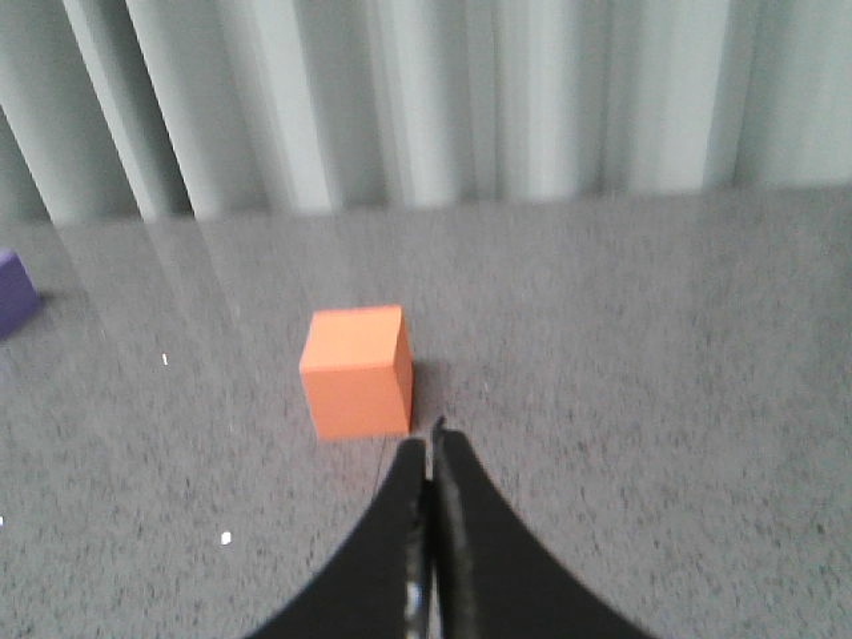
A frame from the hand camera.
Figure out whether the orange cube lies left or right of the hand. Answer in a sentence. From the hand's current position, the orange cube is to the left.
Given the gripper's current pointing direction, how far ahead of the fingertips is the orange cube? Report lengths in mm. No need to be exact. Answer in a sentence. The forward distance from the fingertips along the tool axis to the orange cube is 256 millimeters.
